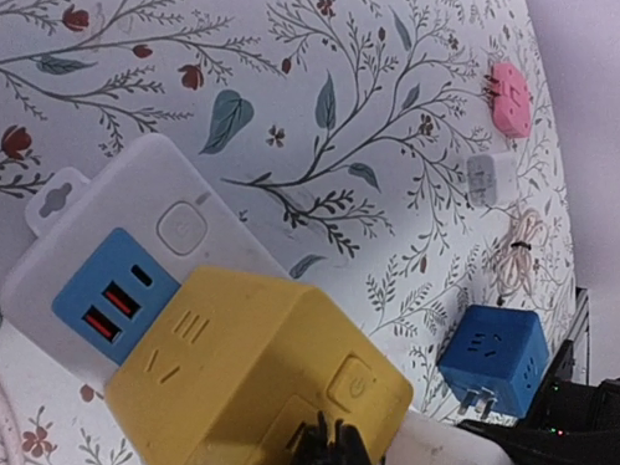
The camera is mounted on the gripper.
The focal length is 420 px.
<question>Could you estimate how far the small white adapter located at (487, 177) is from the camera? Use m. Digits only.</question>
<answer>0.291</answer>
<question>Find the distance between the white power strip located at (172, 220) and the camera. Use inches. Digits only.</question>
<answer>5.3</answer>
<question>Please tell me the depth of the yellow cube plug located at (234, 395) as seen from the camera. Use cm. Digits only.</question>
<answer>8.2</answer>
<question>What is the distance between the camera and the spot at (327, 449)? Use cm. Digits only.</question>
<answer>8.0</answer>
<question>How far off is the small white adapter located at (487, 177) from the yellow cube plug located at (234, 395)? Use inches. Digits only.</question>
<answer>10.4</answer>
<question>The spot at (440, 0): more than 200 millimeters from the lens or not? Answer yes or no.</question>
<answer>Yes</answer>
